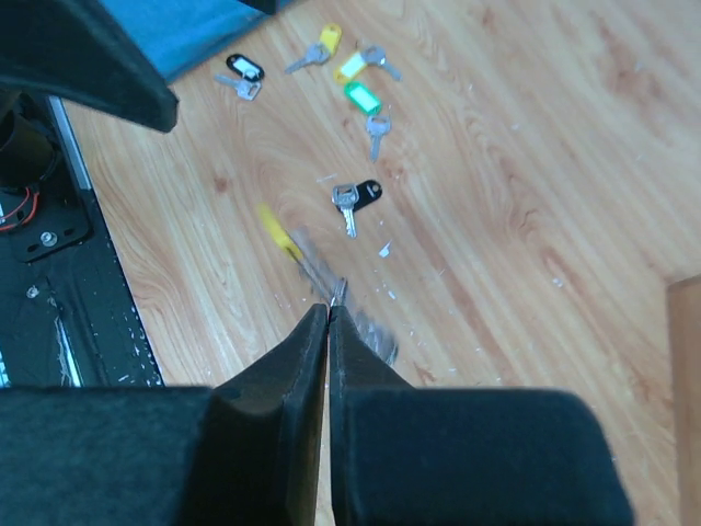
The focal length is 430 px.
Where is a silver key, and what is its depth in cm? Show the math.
Position in the image: (318, 54)
Opposite edges: (294, 71), (325, 48)
Size in pixels = √((325 - 294)² + (71 - 48)²) = 39 px
Real size ≈ 4.4 cm
Depth = focal length · real size / size in pixels = 430 · 4.4 / 39 = 48.5 cm
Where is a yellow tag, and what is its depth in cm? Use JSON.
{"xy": [280, 238], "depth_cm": 40.3}
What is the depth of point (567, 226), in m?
0.404
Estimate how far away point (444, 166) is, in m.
0.424
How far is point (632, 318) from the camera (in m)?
0.377
